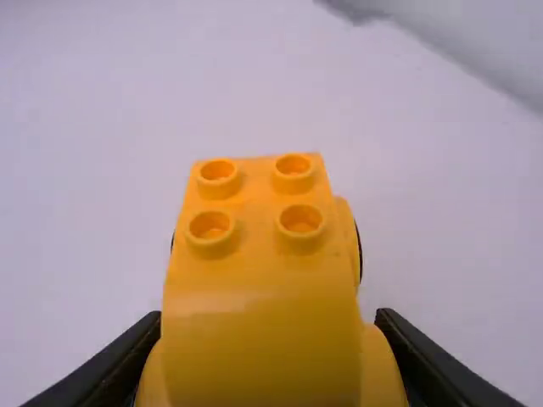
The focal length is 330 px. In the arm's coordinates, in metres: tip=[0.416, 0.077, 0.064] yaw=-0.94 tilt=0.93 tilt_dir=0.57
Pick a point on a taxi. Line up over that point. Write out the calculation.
Taxi: at (261, 289)
Spot straight below the gripper: (274, 329)
Offset right in the picture ≈ -0.006 m
Offset up in the picture ≈ 0.001 m
Picture right, in the arm's axes = (cos(yaw), sin(yaw)) = (cos(-0.94), sin(-0.94)) = (0.590, -0.808)
Picture up, in the arm's axes = (-sin(yaw), cos(yaw)) = (0.808, 0.590)
Move = offset right × picture right + offset up × picture up = -0.006 × (0.590, -0.808) + 0.001 × (0.808, 0.590) = (-0.003, 0.005) m
Goal = tip + move = (0.416, 0.077) + (-0.003, 0.005) = (0.413, 0.082) m
Length of the move = √((-0.003)² + 0.005²) = 0.006 m
Already lined up (within 0.02 m)? 0.006 < 0.02, so yes
